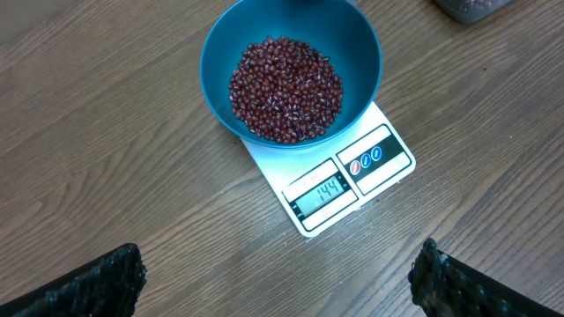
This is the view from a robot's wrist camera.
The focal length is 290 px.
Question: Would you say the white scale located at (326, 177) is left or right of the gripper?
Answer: right

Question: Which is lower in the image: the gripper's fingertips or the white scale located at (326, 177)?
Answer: the gripper's fingertips

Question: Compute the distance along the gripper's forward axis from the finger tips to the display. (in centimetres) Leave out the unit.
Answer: 19.4

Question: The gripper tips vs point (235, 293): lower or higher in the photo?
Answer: higher

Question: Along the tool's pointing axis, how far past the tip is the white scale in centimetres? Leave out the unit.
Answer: 20.7

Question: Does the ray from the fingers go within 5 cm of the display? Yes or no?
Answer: no

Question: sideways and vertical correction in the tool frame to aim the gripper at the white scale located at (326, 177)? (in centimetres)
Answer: right by 4.8; down by 8.6

